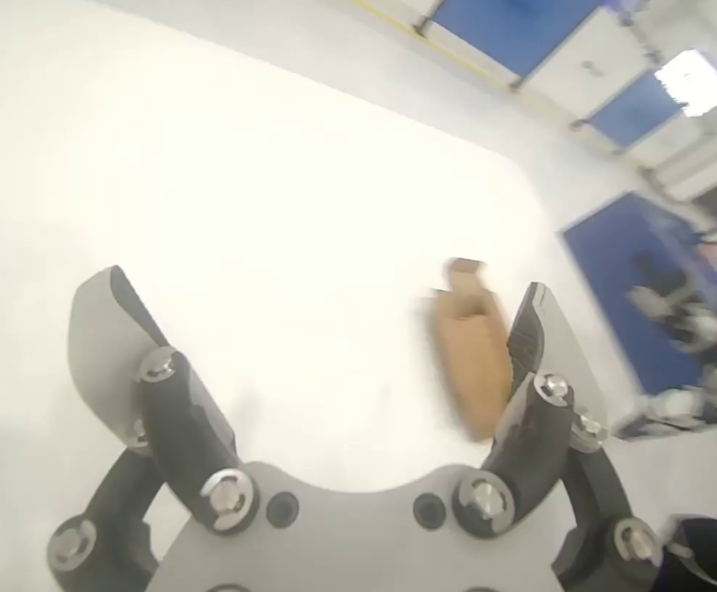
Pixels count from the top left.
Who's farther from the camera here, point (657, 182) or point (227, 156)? point (657, 182)
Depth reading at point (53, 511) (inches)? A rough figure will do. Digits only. 7
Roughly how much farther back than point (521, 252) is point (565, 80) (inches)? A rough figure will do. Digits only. 119
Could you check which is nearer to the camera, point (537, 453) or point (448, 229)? point (537, 453)
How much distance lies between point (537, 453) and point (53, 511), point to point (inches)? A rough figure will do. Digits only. 10
